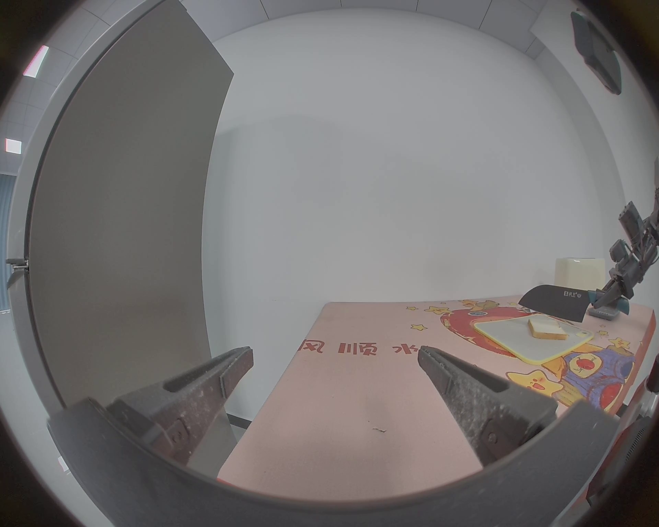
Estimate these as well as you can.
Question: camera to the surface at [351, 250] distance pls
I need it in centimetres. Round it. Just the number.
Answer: 58

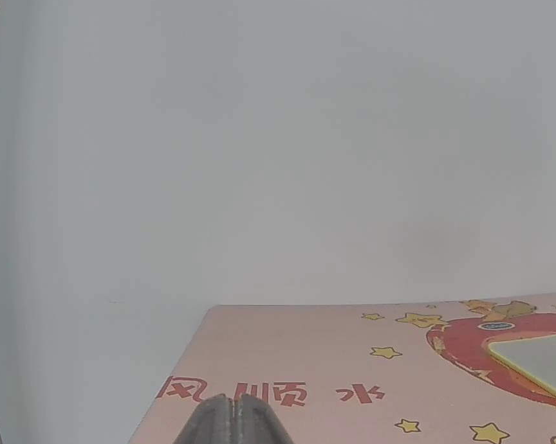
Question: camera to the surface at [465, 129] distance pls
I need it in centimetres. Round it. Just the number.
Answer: 62

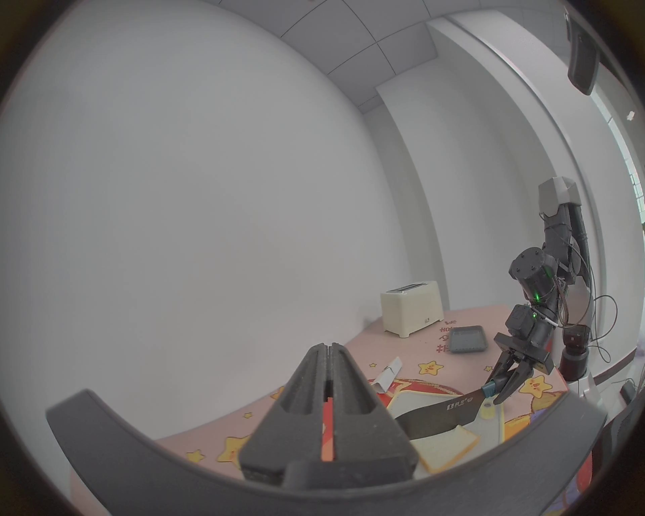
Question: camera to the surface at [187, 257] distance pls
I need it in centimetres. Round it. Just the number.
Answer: 26

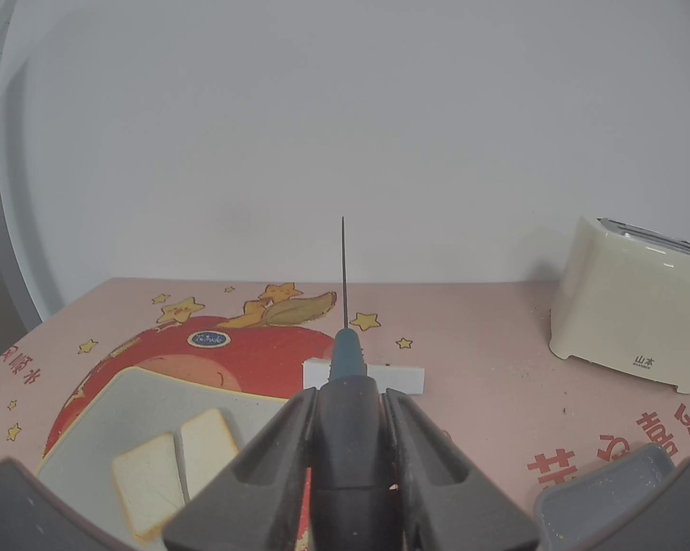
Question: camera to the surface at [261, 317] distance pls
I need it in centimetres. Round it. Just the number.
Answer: 33

